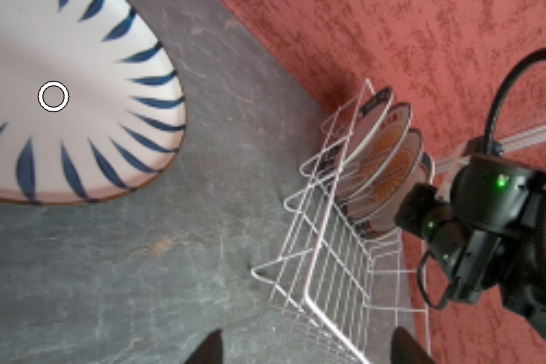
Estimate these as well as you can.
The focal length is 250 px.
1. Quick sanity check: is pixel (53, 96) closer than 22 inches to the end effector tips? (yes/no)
Yes.
